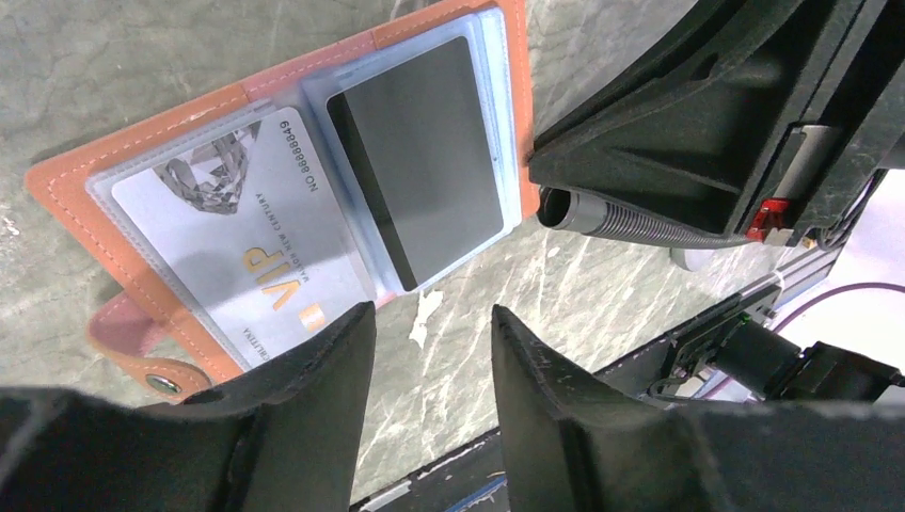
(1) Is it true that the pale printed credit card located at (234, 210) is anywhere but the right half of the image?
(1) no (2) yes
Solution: 2
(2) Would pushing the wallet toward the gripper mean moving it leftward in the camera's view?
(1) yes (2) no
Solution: 2
